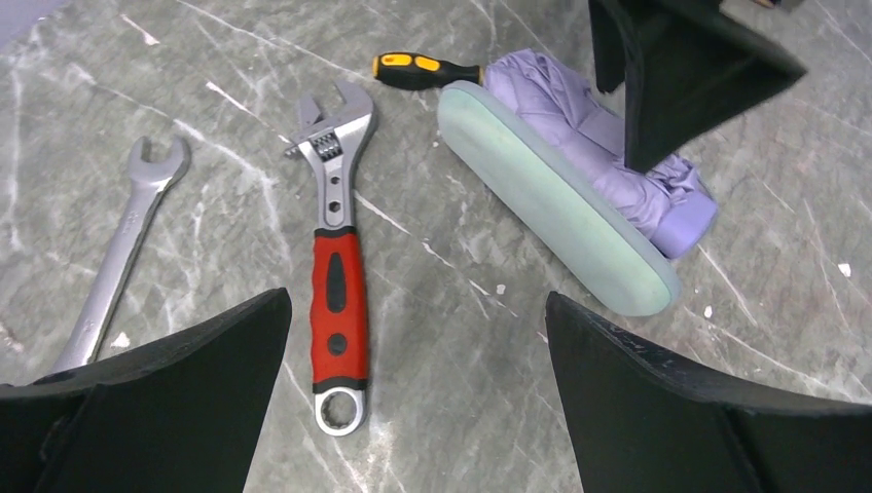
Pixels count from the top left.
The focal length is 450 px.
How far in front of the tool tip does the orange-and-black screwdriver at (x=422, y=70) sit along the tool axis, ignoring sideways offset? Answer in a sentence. The forward distance from the fingertips along the gripper's pointing direction to the orange-and-black screwdriver at (x=422, y=70) is 24 centimeters.
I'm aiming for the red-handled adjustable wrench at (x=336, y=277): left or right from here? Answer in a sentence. In this image, the red-handled adjustable wrench at (x=336, y=277) sits on the gripper's left.
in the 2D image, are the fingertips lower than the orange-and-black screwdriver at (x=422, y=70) Yes.
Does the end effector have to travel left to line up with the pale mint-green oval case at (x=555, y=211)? No
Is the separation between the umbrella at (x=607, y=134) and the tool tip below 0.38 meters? Yes
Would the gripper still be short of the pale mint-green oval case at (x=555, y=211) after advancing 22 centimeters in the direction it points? No
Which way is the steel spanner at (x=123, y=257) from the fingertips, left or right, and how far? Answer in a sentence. Measured left/right from the fingertips, the steel spanner at (x=123, y=257) sits 21 centimeters left.
